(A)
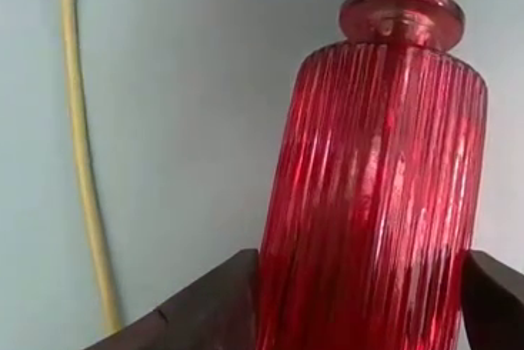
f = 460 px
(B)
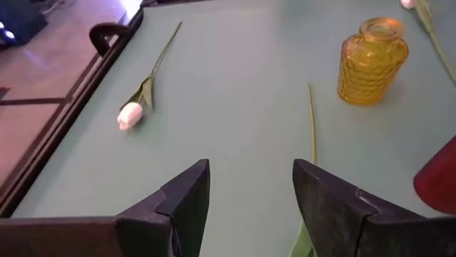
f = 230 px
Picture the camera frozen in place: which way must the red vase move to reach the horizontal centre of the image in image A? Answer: left
